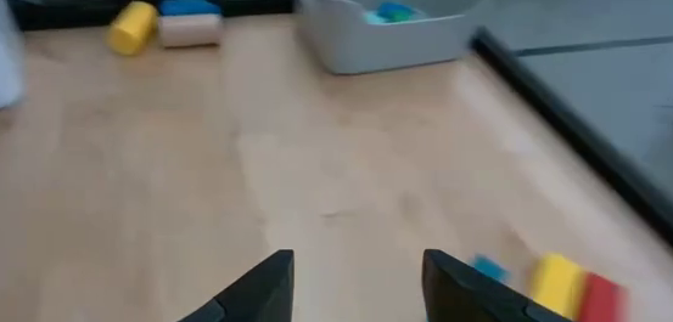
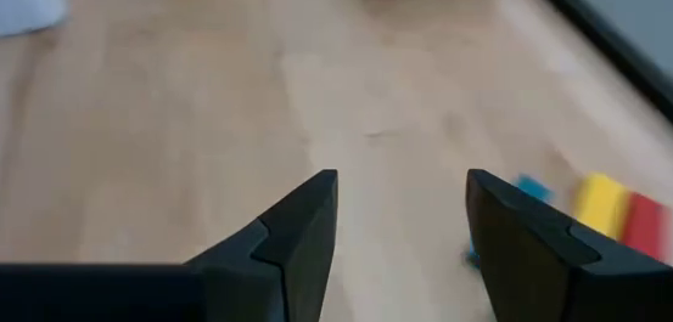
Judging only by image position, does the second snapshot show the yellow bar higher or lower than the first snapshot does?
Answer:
Higher.
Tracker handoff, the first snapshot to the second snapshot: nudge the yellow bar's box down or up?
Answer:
Up.
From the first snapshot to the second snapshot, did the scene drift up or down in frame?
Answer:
Up.
